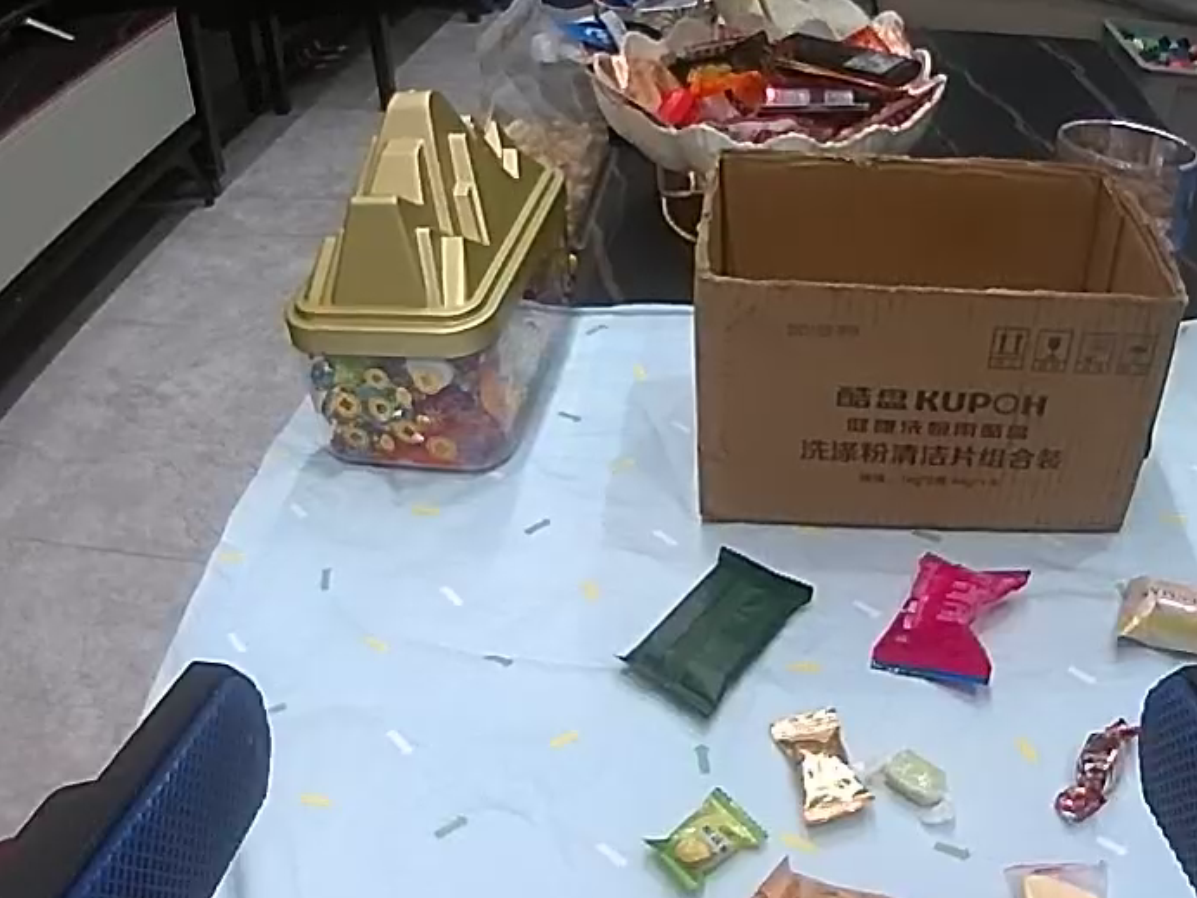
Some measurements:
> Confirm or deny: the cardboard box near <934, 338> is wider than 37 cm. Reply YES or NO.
NO
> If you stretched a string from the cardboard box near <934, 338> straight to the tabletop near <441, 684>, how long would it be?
around 27.9 cm
